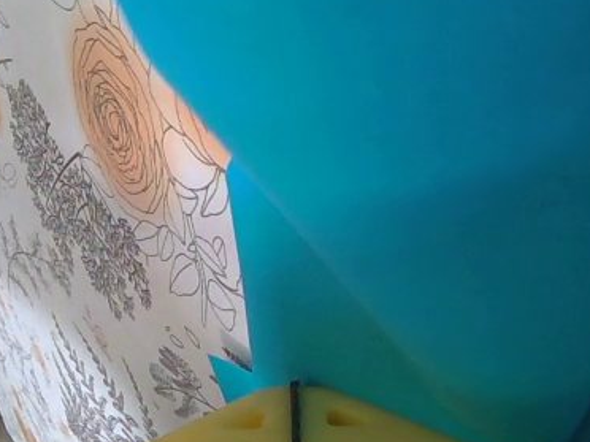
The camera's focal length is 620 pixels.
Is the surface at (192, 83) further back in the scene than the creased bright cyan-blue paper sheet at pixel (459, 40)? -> yes
